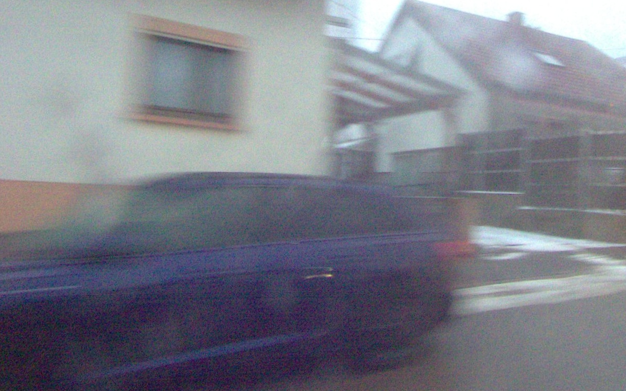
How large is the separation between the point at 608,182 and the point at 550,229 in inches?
65.5

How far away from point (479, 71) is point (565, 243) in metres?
7.76

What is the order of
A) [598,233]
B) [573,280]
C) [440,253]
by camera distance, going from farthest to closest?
[598,233] → [573,280] → [440,253]

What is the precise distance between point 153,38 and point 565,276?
271 inches

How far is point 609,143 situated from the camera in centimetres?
1157

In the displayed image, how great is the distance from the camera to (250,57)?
7899 mm

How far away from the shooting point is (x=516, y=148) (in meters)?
13.9

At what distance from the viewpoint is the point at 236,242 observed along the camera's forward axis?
3.43 m

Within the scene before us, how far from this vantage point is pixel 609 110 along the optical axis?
61.0 ft

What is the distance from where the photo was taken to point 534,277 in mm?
7411

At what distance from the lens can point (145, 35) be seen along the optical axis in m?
7.50

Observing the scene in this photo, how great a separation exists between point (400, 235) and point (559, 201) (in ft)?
32.7

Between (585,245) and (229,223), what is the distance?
348 inches

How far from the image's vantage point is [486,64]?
16.6 m

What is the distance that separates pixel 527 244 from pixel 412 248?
22.8 ft

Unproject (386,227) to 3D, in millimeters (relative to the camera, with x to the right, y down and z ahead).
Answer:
(553, 232, 3898)

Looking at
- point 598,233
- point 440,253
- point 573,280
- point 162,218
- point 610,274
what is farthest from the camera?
point 598,233

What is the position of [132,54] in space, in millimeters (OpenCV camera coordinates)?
(-2482, -1862, 7178)

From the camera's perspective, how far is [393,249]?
4005mm

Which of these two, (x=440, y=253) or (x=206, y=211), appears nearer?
(x=206, y=211)

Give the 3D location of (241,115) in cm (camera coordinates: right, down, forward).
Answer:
(-109, -118, 789)

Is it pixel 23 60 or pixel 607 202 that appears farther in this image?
pixel 607 202
